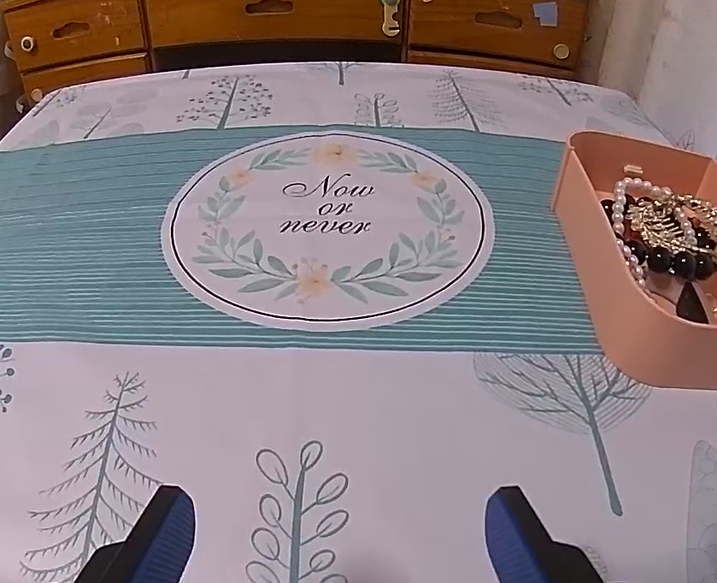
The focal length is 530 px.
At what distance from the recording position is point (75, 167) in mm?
374

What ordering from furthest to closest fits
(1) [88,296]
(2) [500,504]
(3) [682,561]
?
(1) [88,296]
(3) [682,561]
(2) [500,504]

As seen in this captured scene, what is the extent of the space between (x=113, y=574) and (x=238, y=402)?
0.148m

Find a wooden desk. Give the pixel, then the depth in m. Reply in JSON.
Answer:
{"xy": [288, 15], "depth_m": 0.880}

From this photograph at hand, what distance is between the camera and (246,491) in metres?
0.191

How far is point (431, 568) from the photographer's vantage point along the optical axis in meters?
0.171

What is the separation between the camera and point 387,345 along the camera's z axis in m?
0.247

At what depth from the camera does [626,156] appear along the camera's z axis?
0.331 meters

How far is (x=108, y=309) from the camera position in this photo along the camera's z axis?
0.857 ft

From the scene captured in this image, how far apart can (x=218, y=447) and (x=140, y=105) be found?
384 mm

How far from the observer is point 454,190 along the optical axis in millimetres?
345

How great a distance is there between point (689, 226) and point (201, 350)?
0.982 ft

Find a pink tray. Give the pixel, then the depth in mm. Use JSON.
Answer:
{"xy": [697, 358], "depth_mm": 213}

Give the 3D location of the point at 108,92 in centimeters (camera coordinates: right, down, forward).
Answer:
(-26.1, -21.8, 48.7)

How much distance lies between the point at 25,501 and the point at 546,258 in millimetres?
301

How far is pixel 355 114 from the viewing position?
427 mm

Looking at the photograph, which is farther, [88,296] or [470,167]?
[470,167]

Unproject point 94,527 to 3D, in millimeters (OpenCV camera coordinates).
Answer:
(-106, 92, 175)

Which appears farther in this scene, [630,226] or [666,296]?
[630,226]
